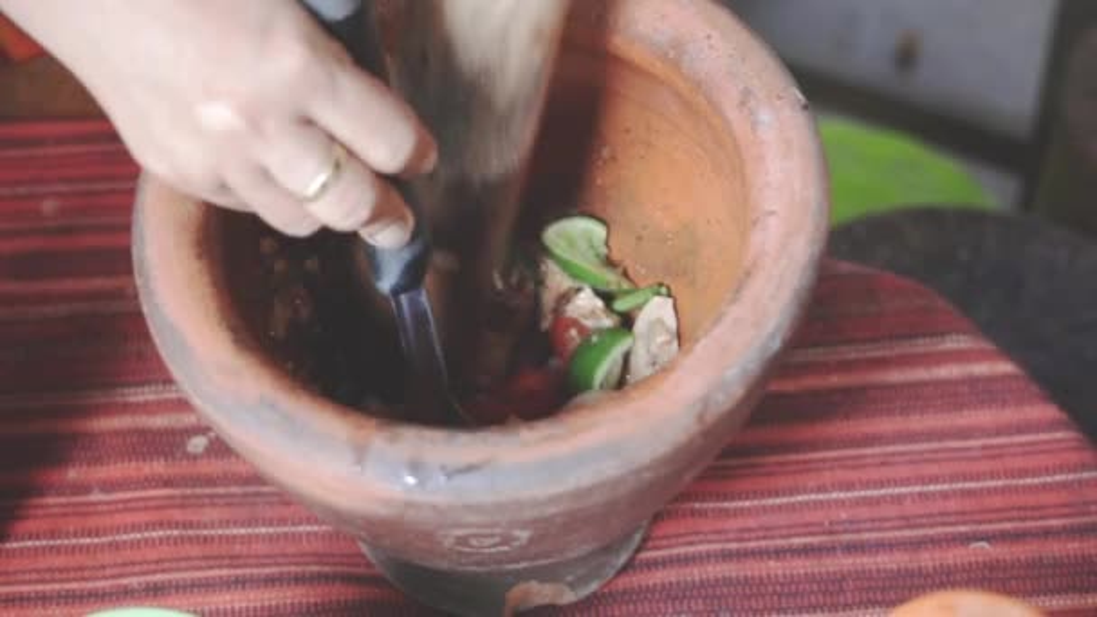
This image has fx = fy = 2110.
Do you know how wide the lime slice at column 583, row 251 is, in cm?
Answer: roughly 2.4 cm
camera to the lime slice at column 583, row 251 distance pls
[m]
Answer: roughly 0.848 m
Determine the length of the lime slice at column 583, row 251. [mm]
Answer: roughly 38 mm
